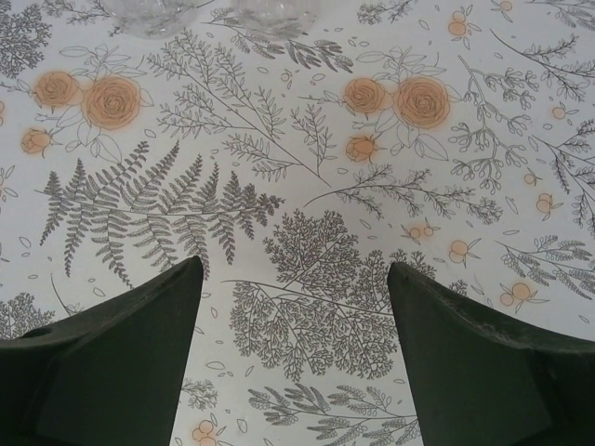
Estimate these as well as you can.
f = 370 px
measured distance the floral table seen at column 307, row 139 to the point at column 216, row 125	6.3cm
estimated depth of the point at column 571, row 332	23.1cm
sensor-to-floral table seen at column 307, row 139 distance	25.0cm
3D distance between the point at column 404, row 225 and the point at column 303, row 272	7.4cm
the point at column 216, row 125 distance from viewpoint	25.0cm
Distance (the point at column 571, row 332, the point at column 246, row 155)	24.0cm
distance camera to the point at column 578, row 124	25.5cm
